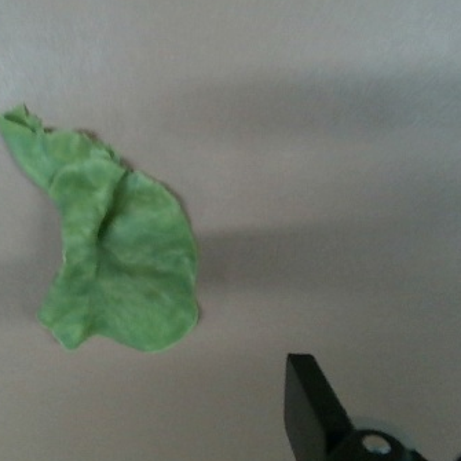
How far off is the leaf located at column 117, row 249 from whoever took this picture (cm)?
Answer:
27.5
Gripper needs to go left or right to reach the leaf located at column 117, row 249?
Answer:
left
Homework: given the wrist camera view, must the robot's hand move up or down to point directly at the leaf located at column 117, row 249?
Answer:
up
